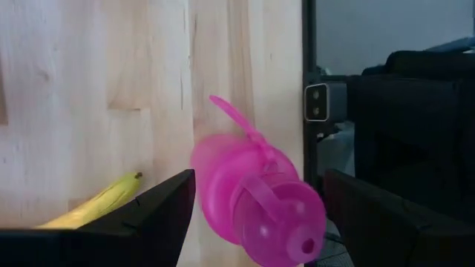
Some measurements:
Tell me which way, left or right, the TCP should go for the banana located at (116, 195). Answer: left
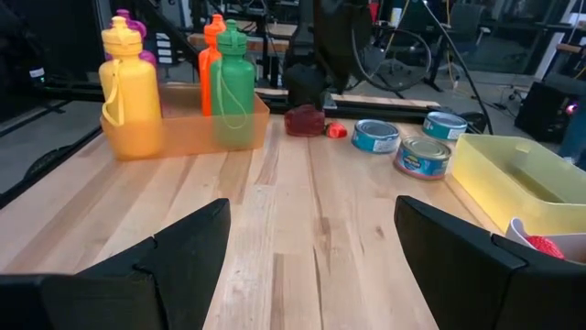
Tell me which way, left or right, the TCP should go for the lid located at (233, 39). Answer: left
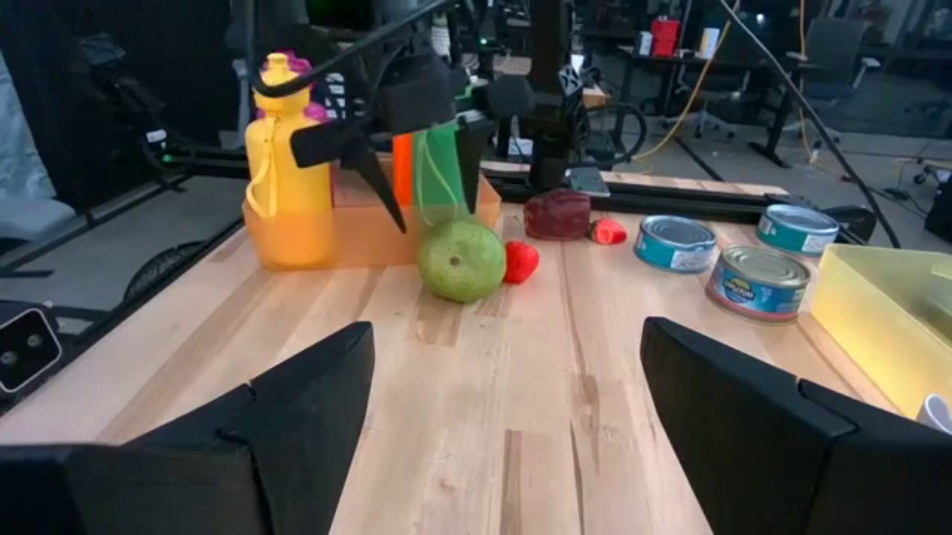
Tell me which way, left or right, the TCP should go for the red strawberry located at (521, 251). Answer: right
